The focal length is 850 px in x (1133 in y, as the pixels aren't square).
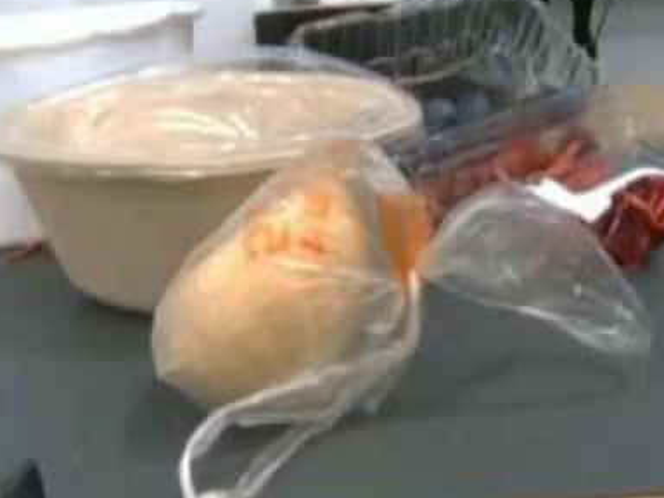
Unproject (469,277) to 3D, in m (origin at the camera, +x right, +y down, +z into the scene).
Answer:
(0.046, 0.008, 0.288)

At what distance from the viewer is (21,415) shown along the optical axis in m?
0.319

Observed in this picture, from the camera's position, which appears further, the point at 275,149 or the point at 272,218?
the point at 275,149

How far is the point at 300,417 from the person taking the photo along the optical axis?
0.283 meters

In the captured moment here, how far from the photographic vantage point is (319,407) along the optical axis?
0.286 meters

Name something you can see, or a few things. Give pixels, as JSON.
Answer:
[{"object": "knotted clear bag", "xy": [301, 291]}]

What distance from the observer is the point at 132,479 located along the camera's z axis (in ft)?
0.905

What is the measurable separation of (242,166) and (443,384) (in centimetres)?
10.0

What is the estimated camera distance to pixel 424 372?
0.333 metres

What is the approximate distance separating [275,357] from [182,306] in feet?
0.108

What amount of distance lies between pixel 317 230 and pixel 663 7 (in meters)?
2.827

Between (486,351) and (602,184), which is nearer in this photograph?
(486,351)

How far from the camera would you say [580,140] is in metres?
0.529

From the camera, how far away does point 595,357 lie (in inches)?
13.28

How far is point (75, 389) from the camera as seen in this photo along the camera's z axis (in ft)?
1.099

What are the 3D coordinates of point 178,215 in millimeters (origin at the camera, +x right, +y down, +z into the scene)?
(-63, -10, 349)

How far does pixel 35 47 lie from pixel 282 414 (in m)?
0.261

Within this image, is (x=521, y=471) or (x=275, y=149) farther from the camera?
(x=275, y=149)
